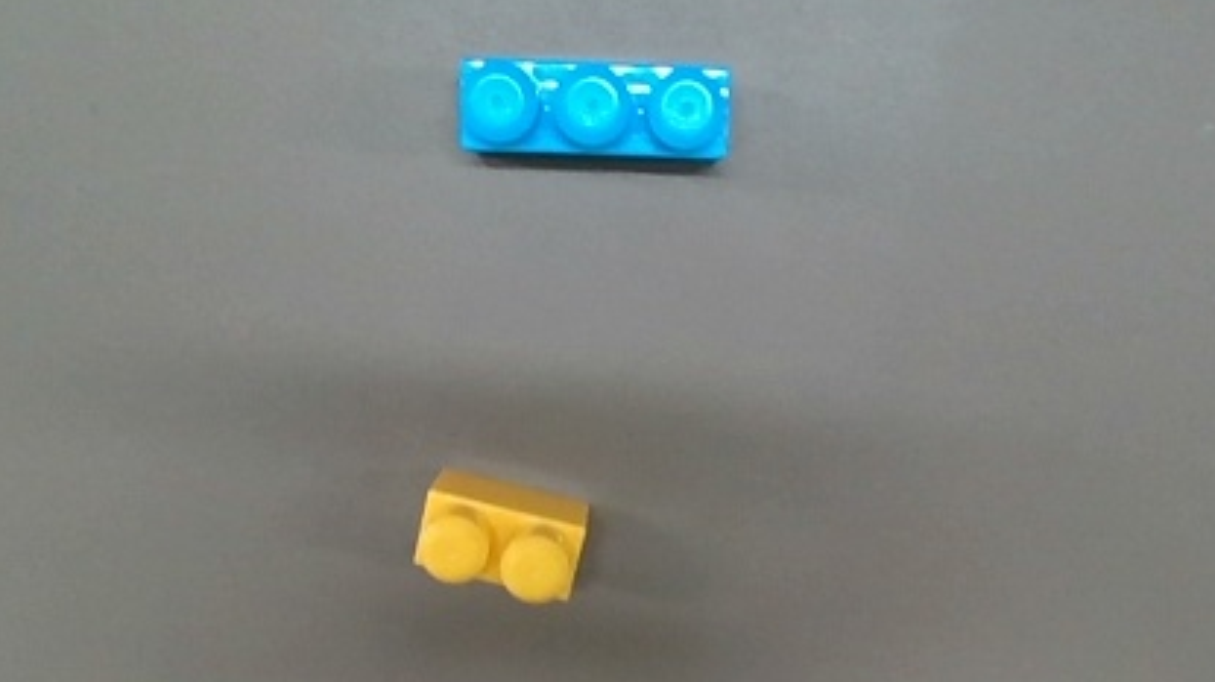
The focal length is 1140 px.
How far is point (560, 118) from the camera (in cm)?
38.6
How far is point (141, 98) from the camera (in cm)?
43.0
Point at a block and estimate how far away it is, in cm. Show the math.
Pixel: (522, 106)
Opposite edges: (462, 105), (731, 115)
Apparent size = √((731 − 462)² + (115 − 105)²) = 269 px
Actual size ≈ 9.2 cm
Distance = focal length × actual size ÷ apparent size = 1140 × 9.2 ÷ 269 = 39.0 cm
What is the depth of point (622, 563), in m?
0.479
